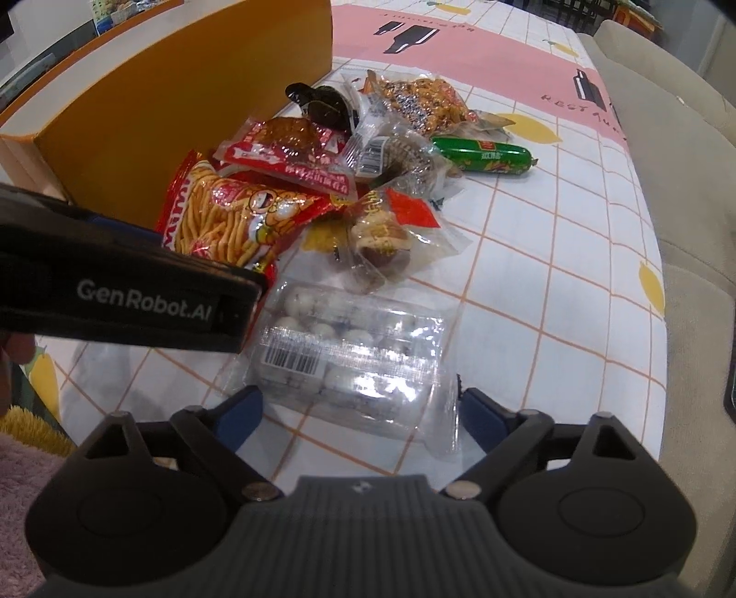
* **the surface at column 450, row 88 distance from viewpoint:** 0.236 m.
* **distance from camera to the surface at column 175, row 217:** 0.155 m.
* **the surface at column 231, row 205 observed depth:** 0.143 m.
